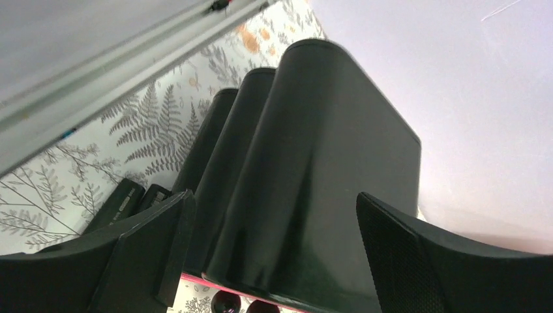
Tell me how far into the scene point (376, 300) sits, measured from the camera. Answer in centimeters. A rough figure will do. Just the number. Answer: 21
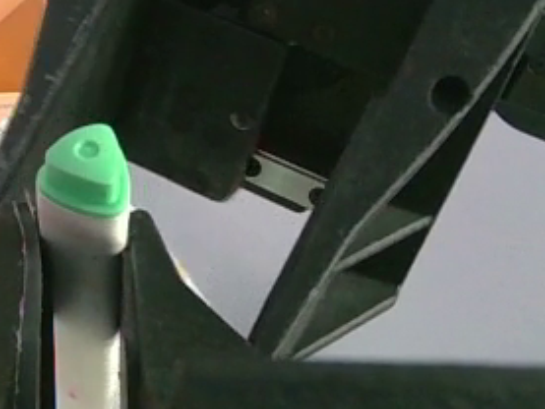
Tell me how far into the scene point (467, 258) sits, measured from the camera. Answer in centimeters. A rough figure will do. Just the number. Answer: 79
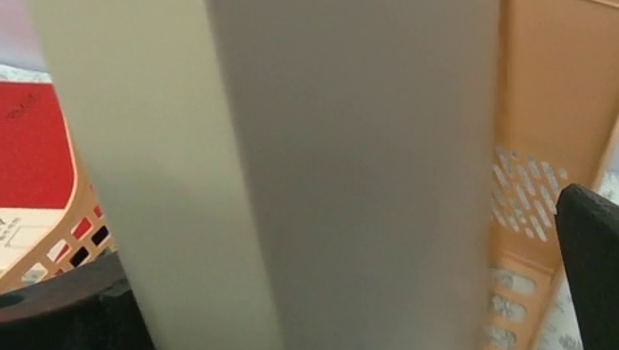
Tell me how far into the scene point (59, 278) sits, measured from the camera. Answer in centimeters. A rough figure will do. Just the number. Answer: 10
